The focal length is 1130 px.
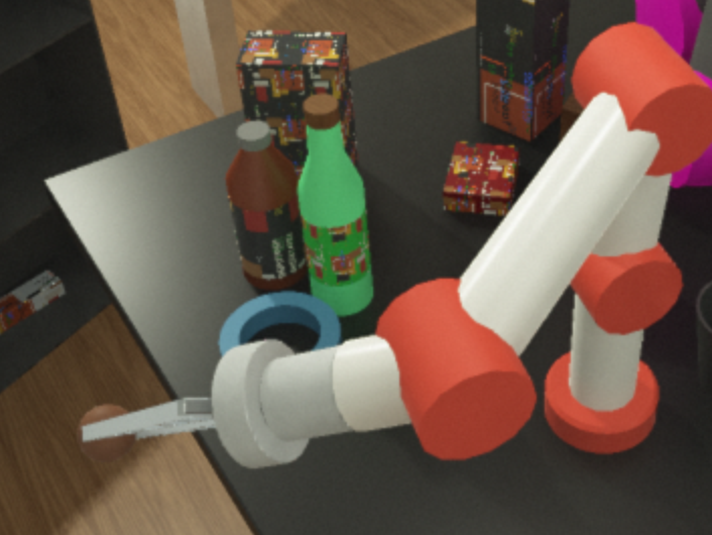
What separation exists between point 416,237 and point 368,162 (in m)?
0.140

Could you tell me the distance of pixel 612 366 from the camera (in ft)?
3.023

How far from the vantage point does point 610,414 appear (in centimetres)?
95.8

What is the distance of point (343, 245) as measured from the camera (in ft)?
3.463

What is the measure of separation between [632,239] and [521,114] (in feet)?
1.575

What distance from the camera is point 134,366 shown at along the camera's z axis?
2269 mm

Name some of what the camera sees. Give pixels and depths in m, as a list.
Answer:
- ball (105, 445): 0.813 m
- bottle (333, 215): 1.029 m
- box (481, 178): 1.213 m

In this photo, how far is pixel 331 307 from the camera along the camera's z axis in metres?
1.113

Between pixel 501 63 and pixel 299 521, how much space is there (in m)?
0.570

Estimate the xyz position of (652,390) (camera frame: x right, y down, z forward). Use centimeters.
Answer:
(25.8, 10.8, 97.2)

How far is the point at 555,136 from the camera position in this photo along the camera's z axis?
51.22 inches

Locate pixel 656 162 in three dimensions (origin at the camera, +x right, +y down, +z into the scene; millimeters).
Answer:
(206, -72, 761)

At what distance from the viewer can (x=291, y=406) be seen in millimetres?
728

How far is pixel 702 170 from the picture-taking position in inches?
39.77
